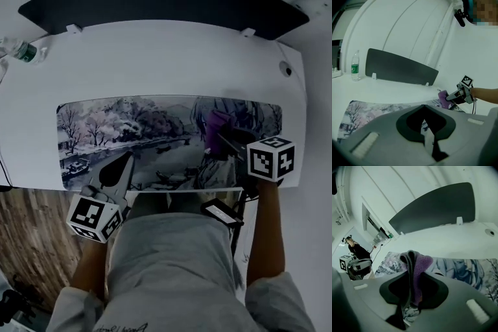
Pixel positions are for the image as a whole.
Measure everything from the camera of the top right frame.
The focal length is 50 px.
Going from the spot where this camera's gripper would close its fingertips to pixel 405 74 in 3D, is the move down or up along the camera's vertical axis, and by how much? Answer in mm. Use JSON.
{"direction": "up", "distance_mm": 136}

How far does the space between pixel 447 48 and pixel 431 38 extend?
30.1cm

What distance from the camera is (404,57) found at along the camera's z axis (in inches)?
16.09

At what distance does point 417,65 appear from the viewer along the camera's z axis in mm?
478

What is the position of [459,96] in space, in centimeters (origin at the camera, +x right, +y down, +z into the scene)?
(24.4, 7.9, 20.2)

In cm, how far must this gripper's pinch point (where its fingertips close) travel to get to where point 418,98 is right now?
26.7

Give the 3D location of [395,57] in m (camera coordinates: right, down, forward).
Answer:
(-0.168, -0.212, 0.388)

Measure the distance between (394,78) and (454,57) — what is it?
2.902ft

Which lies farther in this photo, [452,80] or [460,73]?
[452,80]

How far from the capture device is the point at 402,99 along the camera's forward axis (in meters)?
0.31

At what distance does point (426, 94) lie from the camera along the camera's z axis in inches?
18.23

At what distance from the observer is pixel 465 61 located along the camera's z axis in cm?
42.7

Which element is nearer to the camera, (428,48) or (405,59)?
(405,59)

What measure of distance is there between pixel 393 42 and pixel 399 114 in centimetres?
61.1

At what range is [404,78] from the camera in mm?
509

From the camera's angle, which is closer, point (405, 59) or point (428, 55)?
point (405, 59)

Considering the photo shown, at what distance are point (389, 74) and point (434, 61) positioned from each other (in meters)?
0.64

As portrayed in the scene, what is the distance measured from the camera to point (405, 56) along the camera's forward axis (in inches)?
20.58

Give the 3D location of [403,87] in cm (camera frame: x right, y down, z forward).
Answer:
(-10.7, 3.8, 45.8)

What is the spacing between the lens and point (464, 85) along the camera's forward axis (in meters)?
0.17

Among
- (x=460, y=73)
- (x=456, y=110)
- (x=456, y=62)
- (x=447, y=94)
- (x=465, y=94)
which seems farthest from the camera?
(x=456, y=62)

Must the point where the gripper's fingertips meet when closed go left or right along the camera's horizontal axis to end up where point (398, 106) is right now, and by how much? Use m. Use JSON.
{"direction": "left", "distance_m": 0.119}

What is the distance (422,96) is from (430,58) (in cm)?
43.5

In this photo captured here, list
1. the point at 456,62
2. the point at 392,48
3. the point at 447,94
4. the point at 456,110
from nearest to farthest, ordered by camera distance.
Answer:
1. the point at 447,94
2. the point at 456,110
3. the point at 392,48
4. the point at 456,62

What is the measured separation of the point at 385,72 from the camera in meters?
0.42

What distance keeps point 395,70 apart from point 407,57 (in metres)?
0.23

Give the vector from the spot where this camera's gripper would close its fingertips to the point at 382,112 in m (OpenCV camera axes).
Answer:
(-0.176, 0.081, 0.080)
